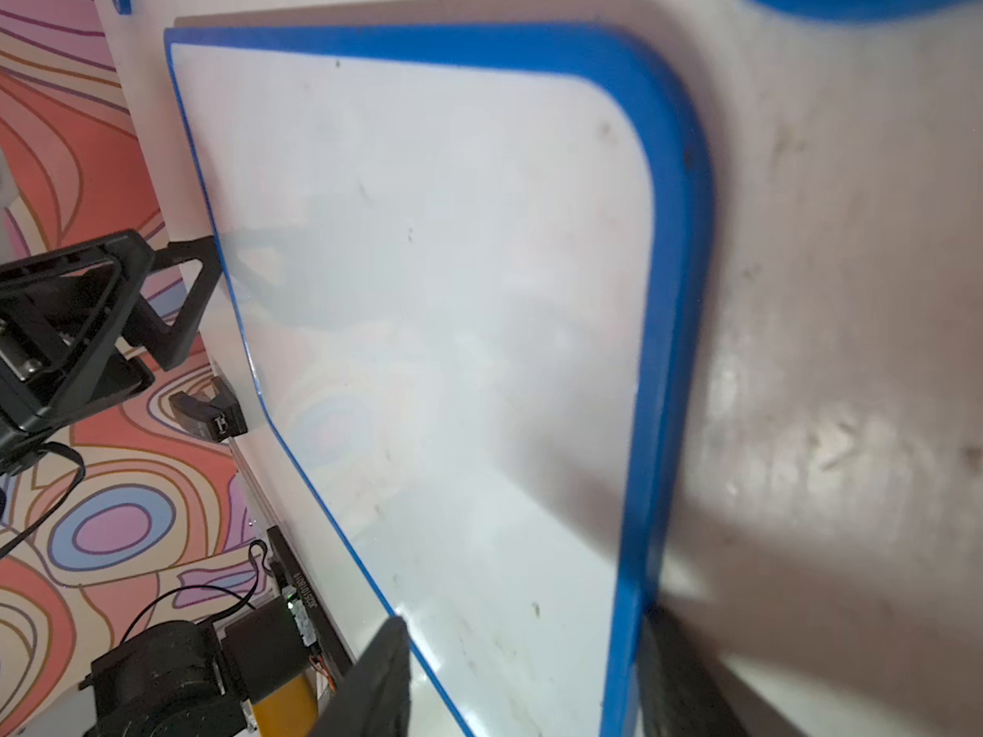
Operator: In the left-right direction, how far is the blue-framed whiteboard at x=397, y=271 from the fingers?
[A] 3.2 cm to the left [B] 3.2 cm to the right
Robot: A
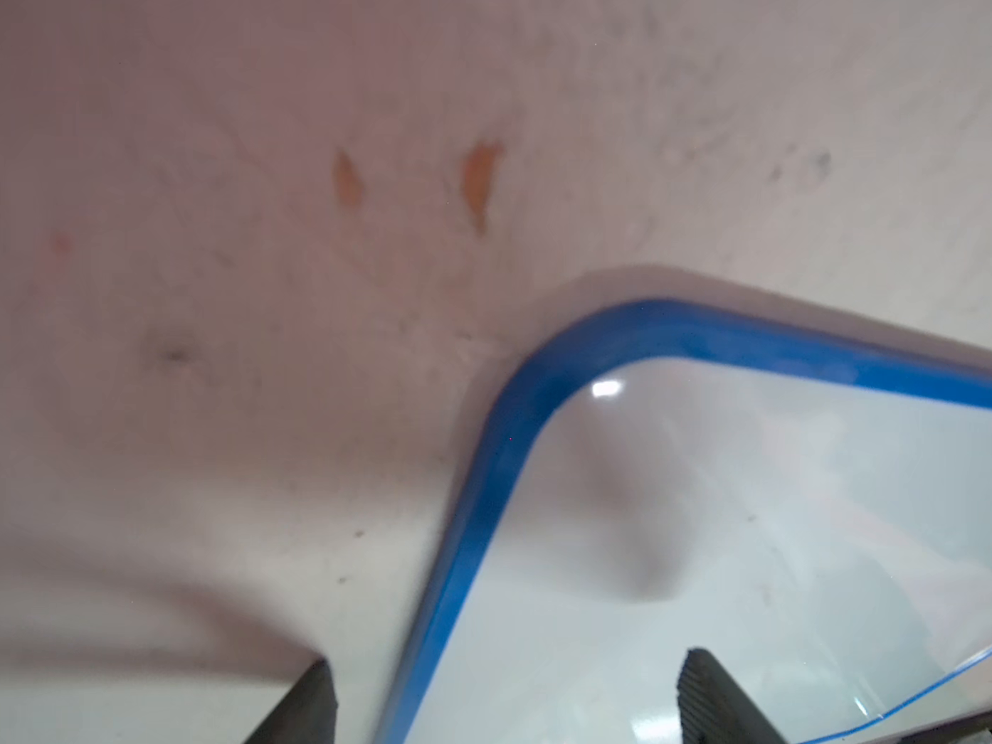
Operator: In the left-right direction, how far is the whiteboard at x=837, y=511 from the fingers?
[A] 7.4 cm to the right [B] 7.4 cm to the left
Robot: A
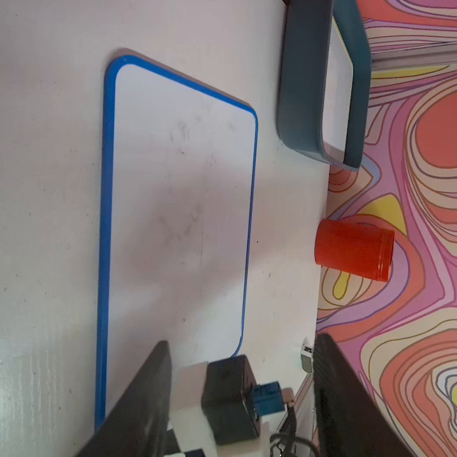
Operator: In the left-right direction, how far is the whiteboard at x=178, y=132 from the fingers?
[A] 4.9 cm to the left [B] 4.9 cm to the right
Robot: A
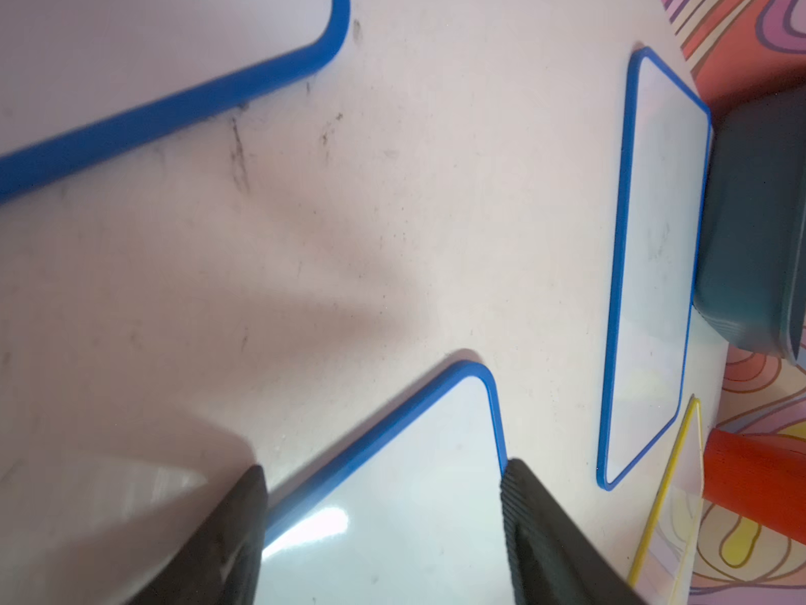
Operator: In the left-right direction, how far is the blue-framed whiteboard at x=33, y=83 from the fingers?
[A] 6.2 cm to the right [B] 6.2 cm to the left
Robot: B
